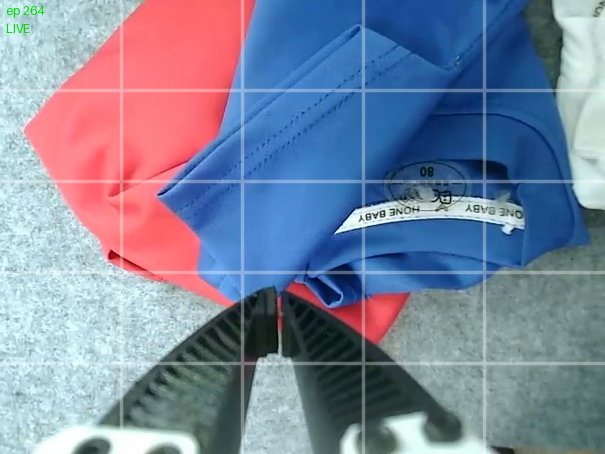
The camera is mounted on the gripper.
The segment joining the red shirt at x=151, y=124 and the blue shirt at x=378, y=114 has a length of 102 millimetres.
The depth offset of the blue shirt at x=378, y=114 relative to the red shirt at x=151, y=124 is -28 millimetres.
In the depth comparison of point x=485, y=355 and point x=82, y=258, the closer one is point x=485, y=355.
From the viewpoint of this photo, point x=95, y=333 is 256 millimetres away.
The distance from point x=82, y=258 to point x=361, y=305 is 165 millimetres.
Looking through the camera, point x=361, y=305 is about 201 millimetres away.
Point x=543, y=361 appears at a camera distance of 203 millimetres.
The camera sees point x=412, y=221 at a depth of 189 millimetres.
